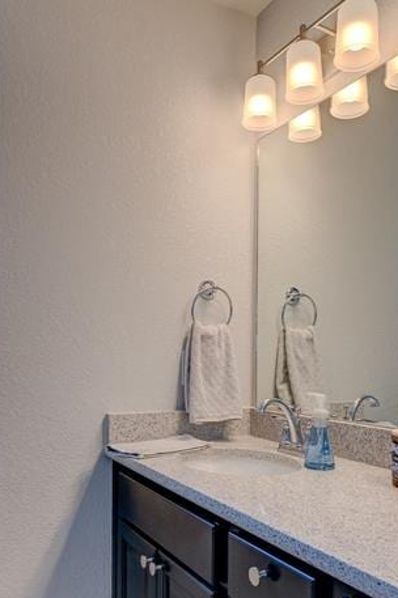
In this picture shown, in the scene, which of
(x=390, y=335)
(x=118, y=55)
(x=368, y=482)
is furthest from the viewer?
(x=118, y=55)

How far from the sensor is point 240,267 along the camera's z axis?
1925 millimetres

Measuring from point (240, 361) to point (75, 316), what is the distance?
2.08 feet

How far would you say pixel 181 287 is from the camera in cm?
180

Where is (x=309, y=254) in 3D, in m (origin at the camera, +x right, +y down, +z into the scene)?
(0.37, -0.14, 1.75)

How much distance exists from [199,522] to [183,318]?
0.81 metres

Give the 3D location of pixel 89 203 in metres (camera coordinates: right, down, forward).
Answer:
(-0.34, -0.29, 1.67)

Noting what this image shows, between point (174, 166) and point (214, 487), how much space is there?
3.65 feet

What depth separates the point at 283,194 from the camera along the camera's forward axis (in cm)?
188

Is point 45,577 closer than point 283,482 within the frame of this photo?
No

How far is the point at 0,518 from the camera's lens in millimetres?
1453

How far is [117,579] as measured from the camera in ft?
5.07

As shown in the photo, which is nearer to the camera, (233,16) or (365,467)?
(365,467)

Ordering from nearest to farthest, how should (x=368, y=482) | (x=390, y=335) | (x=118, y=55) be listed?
(x=368, y=482), (x=390, y=335), (x=118, y=55)

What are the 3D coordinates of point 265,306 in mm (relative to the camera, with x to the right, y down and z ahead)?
(238, 35, 1887)

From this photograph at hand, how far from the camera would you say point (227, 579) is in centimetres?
102

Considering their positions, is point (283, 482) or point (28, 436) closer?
point (283, 482)

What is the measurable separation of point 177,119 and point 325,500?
133 cm

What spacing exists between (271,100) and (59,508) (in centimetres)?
151

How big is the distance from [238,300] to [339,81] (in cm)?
76

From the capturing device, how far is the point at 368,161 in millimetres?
1571

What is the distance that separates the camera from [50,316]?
157cm

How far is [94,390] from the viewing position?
1.62 meters
